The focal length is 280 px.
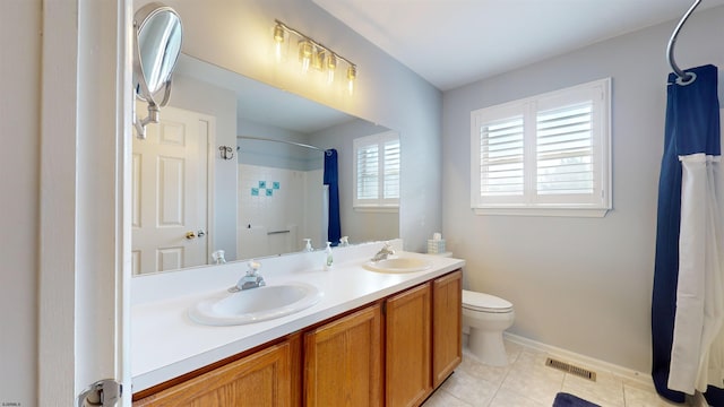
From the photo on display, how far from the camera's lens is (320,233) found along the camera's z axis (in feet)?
5.91

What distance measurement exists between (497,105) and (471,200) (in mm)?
891

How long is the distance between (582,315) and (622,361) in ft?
1.11

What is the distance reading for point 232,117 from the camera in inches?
54.4

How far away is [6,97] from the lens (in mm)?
302

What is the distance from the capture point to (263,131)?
4.95 feet

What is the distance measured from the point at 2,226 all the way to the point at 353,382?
1.18 metres

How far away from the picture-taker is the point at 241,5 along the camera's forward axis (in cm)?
137

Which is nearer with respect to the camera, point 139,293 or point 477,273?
point 139,293

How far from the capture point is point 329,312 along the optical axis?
3.48 ft

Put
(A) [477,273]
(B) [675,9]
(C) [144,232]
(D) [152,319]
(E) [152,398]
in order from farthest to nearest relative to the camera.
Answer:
1. (A) [477,273]
2. (B) [675,9]
3. (C) [144,232]
4. (D) [152,319]
5. (E) [152,398]

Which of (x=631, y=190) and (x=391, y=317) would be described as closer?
(x=391, y=317)

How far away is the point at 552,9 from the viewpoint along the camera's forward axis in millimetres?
1715

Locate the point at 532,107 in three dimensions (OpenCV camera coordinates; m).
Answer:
(1.42, -0.80, 2.30)

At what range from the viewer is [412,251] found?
2.49 metres

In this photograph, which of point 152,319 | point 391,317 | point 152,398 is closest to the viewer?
point 152,398

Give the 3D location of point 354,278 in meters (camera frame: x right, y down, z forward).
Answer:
(-0.04, 0.41, 1.49)

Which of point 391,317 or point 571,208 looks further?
point 571,208

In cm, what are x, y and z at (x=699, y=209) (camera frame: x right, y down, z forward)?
(187, 3, 153)

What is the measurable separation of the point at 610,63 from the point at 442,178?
4.90 ft

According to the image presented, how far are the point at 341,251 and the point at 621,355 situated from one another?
6.94ft

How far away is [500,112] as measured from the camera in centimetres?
247

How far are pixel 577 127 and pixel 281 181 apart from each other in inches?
87.8
